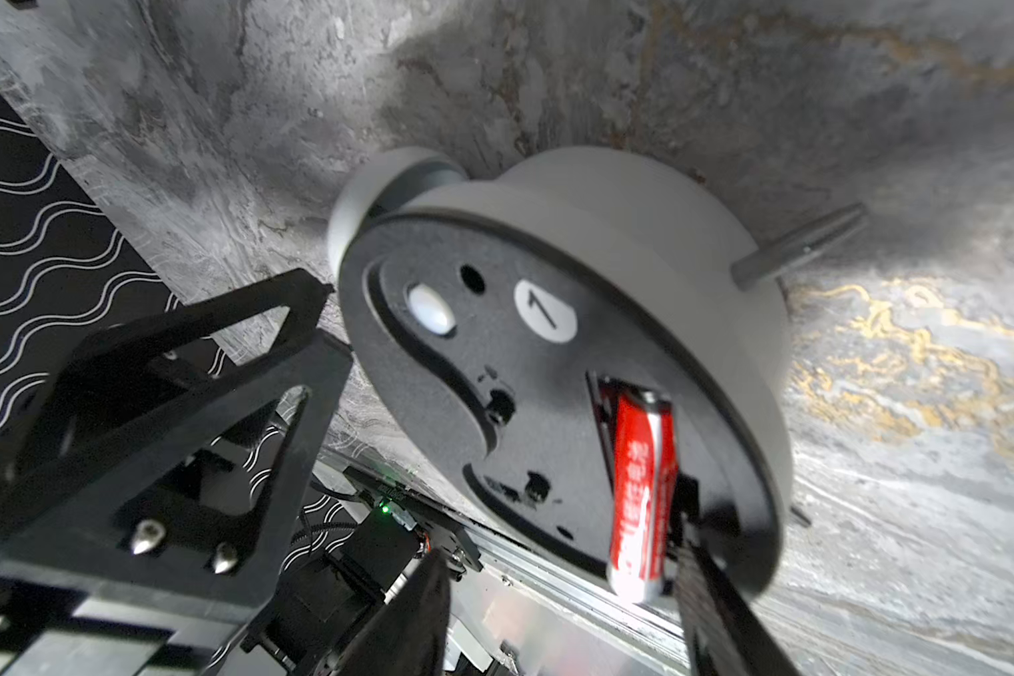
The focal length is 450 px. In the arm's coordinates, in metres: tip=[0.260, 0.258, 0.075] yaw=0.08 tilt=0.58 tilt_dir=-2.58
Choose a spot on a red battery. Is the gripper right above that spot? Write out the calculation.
Red battery: at (637, 484)
Going straight down, the gripper lands at: (603, 516)
Offset right in the image ≈ 0.006 m
Offset up in the image ≈ 0.016 m
Image right, in the arm's axes = (cos(yaw), sin(yaw)) = (cos(0.08), sin(0.08)) = (0.997, 0.080)
Image up, in the arm's axes = (-sin(yaw), cos(yaw)) = (-0.080, 0.997)
Move = offset right · image right + offset up · image up = 0.006 · (0.997, 0.080) + 0.016 · (-0.080, 0.997) = (0.005, 0.016) m
New position = tip + move = (0.260, 0.258) + (0.005, 0.016) = (0.265, 0.274) m
Length of the move = √(0.005² + 0.016²) = 0.017 m
Lined up (within 0.02 m)? 0.017 < 0.02, so yes
